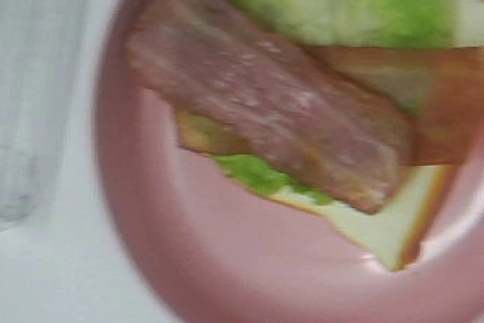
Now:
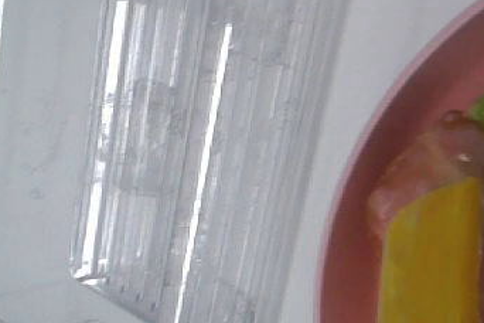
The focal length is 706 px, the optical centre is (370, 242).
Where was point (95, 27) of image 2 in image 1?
out of view
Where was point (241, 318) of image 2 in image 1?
[25, 175]
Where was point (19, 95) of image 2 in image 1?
out of view
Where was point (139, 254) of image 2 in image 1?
out of view
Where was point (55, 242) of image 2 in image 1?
out of view
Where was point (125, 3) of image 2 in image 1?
out of view
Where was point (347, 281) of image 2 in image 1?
[115, 107]
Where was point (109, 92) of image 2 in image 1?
out of view
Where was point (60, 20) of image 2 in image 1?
out of view
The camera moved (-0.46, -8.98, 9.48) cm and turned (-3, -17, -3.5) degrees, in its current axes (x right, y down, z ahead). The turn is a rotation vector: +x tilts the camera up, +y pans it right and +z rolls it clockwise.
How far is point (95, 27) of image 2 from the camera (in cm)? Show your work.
In image 1: out of view, so can't triangulate
Estimated depth: about 31.9 cm
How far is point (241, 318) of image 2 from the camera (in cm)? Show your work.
In image 1: (25, 175)
Lens distortion: small
Corrected for the turn = (25, 175) rotated by (3, 17, 3.5) degrees = (261, 132)
Parallax in y = 132 - 318 = -186 px
Pixels from centre = 132 - 242 = -110 px
Depth = (focal length * move down - pixels from centre * move ahead) / parallax = (706 * (-8.98) - (-110) * 9.48) / (-186) = (-6339.88 - (-1042.8)) / (-186) = -5297.08 / (-186) = 28.5 cm
